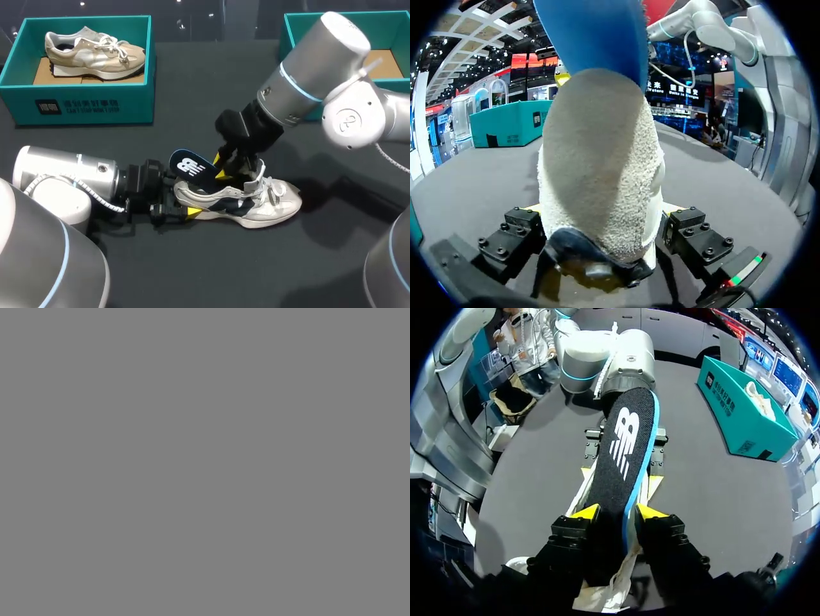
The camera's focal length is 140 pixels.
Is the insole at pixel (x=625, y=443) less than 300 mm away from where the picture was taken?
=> yes
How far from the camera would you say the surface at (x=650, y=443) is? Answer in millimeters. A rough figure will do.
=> 92 mm
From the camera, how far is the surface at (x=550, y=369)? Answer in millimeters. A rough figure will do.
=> 919 mm
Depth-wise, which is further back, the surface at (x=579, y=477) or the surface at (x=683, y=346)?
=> the surface at (x=683, y=346)
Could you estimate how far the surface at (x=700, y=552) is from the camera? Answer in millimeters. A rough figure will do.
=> 154 mm
